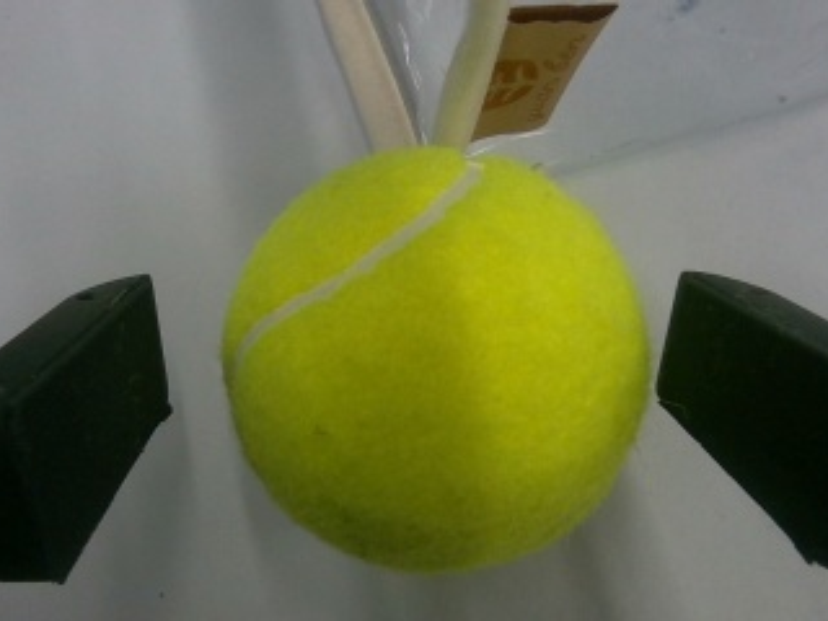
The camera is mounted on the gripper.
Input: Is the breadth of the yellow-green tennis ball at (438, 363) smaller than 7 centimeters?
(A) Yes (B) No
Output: (A) Yes
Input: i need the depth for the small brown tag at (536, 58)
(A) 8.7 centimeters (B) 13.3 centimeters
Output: (A) 8.7 centimeters
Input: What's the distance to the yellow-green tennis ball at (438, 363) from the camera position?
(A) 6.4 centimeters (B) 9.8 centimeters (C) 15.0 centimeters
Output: (A) 6.4 centimeters
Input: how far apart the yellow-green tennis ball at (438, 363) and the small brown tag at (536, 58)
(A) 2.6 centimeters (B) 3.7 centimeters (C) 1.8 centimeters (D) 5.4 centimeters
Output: (D) 5.4 centimeters
